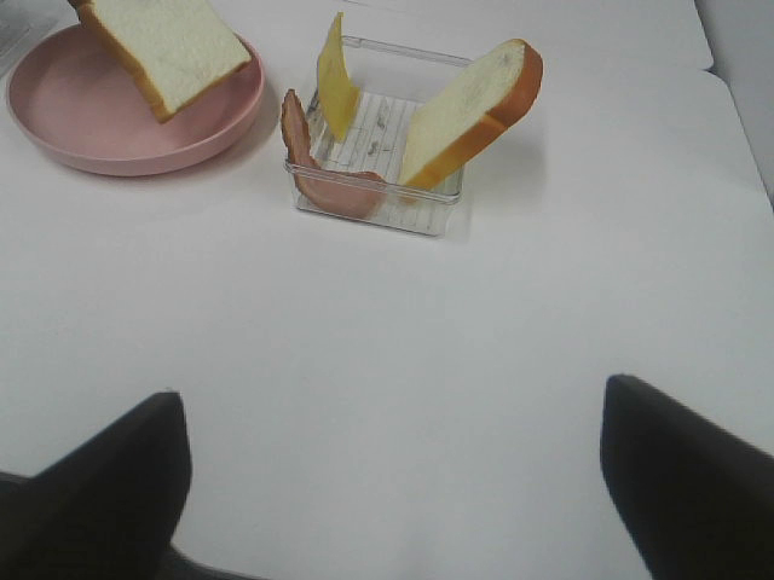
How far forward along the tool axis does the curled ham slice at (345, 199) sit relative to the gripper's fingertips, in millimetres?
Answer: 352 mm.
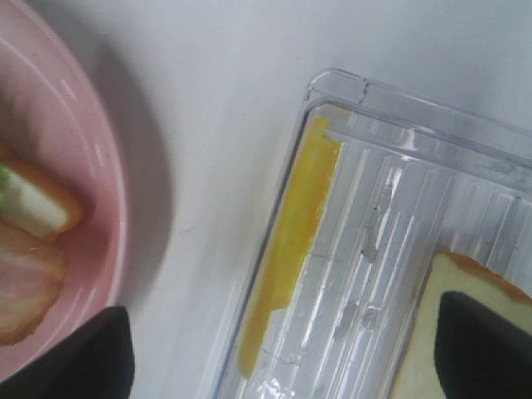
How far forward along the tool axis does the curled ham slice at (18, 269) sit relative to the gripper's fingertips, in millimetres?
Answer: 60 mm.
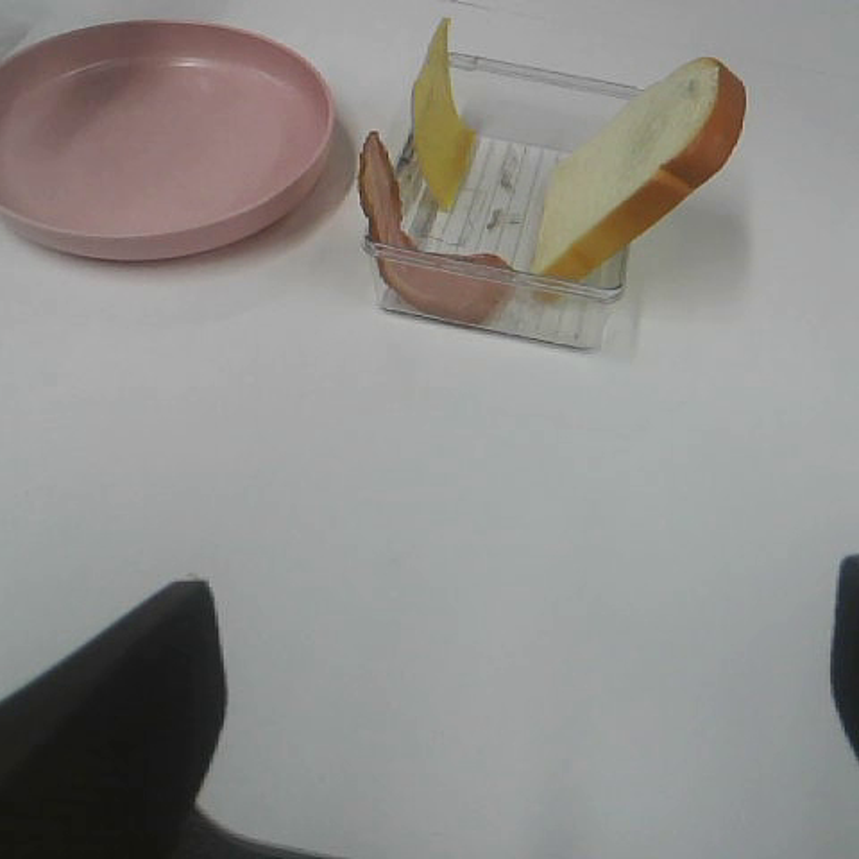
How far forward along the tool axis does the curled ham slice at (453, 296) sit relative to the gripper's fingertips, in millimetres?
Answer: 352 mm.
